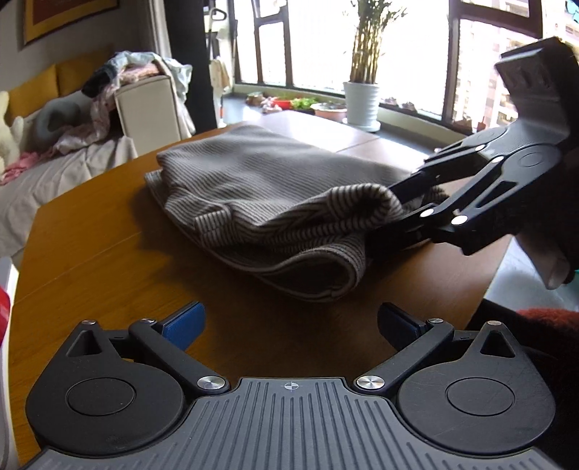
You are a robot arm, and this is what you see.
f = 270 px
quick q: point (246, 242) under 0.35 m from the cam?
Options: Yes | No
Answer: Yes
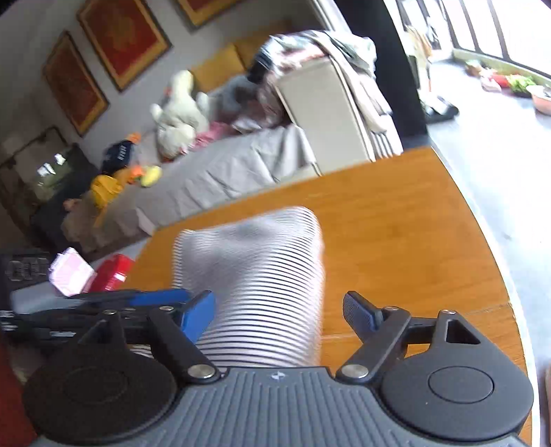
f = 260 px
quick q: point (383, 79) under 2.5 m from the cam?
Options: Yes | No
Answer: Yes
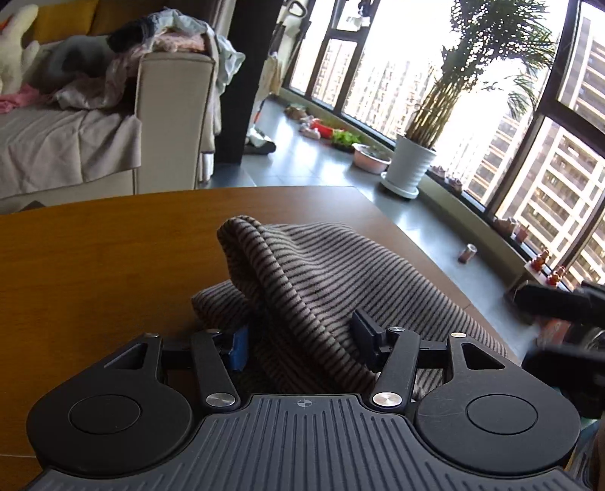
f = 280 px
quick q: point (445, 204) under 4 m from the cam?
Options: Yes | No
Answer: Yes
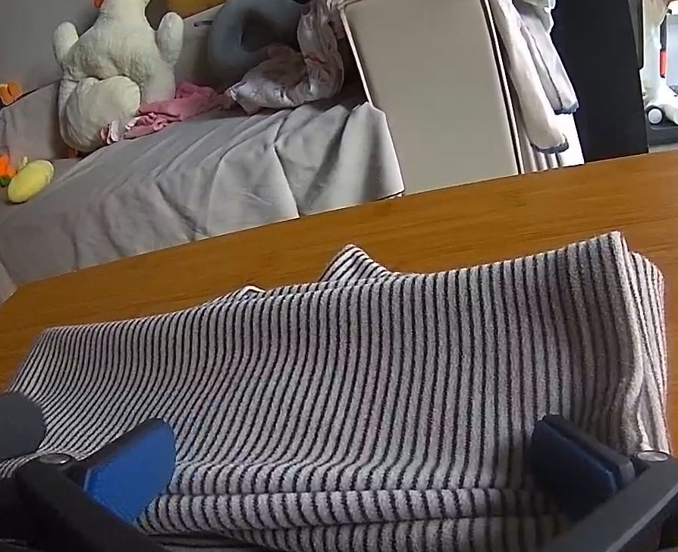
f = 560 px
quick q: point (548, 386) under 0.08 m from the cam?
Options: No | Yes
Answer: No
